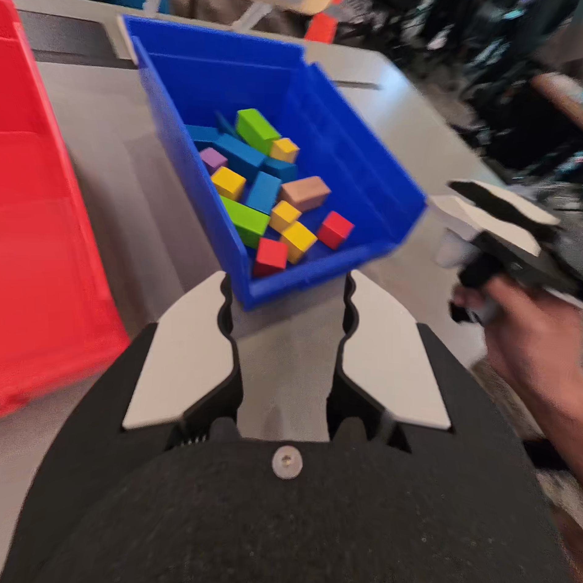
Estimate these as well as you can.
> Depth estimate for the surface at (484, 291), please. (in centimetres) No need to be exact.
23 centimetres
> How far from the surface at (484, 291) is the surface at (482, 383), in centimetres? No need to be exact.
120 centimetres
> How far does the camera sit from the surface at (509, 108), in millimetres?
1596 millimetres
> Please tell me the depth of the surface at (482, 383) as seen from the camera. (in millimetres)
1118 millimetres
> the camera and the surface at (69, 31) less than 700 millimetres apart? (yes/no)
yes
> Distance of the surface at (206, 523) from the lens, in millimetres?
42 millimetres
